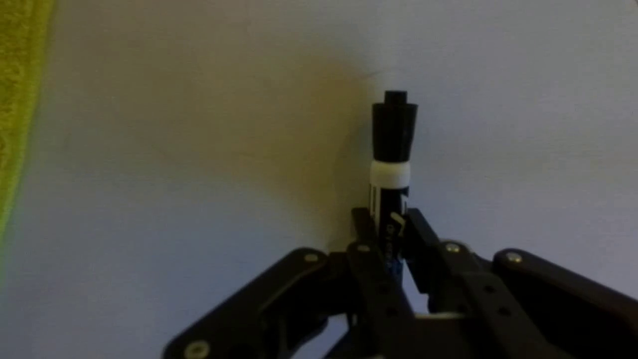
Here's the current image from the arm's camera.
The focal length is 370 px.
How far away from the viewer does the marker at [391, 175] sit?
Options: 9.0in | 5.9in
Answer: 5.9in
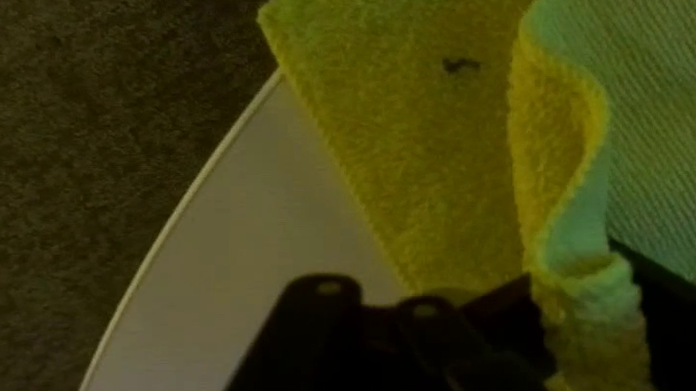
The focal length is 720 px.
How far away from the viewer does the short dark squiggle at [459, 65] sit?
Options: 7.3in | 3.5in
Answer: 7.3in
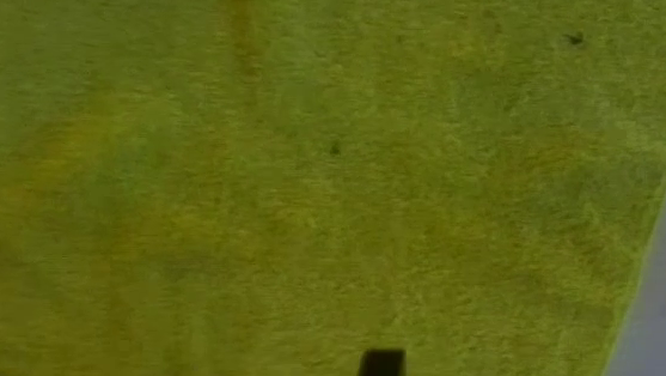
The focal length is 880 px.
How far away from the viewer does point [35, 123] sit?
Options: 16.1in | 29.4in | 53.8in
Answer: 16.1in
